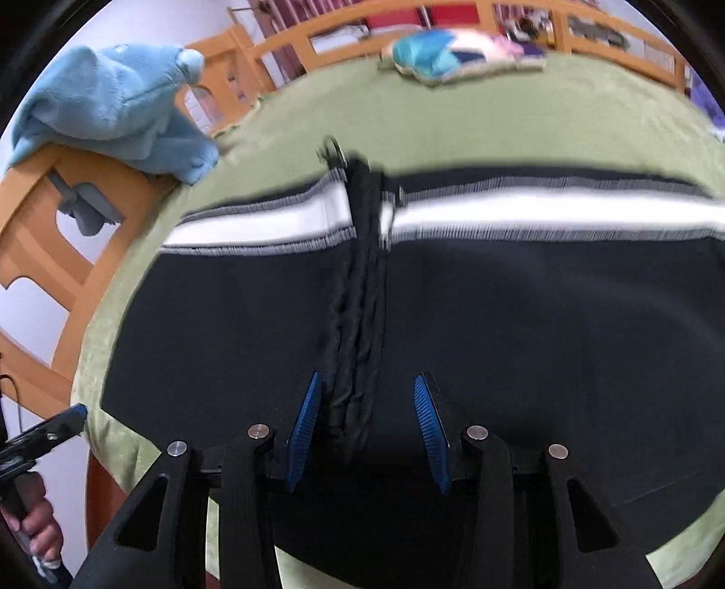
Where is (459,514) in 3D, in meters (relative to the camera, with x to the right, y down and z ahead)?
(0.036, 0.082, 0.085)

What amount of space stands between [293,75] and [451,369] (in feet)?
8.601

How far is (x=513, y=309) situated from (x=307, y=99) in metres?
0.751

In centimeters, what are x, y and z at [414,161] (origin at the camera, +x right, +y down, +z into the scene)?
(4.6, -14.6, 24.8)

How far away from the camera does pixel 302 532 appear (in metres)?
0.094

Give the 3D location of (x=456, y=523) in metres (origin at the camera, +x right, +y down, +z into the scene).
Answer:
(0.035, 0.085, 0.083)

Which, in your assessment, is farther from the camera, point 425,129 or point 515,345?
point 425,129

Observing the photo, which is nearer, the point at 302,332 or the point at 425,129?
the point at 302,332

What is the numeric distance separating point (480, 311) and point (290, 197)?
0.164 m

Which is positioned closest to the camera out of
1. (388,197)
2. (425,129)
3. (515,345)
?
(515,345)

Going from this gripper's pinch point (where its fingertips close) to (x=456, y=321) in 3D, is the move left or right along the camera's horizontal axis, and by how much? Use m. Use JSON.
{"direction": "right", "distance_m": 0.041}

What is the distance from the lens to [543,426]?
0.092 metres

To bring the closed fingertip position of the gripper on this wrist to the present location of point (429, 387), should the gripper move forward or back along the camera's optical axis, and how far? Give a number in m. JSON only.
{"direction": "back", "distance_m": 0.029}

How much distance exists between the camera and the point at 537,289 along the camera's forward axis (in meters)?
0.125

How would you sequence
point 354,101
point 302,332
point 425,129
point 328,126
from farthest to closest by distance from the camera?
point 354,101, point 328,126, point 425,129, point 302,332

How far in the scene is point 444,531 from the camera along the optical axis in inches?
3.25

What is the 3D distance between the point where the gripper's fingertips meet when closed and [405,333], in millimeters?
30

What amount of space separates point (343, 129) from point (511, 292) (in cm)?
36.5

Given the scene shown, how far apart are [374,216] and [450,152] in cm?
14.7

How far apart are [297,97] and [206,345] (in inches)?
32.61

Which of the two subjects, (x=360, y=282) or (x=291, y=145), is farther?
(x=291, y=145)

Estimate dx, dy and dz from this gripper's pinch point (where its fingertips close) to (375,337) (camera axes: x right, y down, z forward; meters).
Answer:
(0.003, -0.022, 0.006)

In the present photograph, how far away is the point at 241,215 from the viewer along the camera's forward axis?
0.710 feet

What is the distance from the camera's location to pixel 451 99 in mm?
330

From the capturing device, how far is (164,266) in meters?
0.227

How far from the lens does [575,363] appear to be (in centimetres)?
10.0

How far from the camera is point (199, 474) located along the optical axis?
0.192 feet
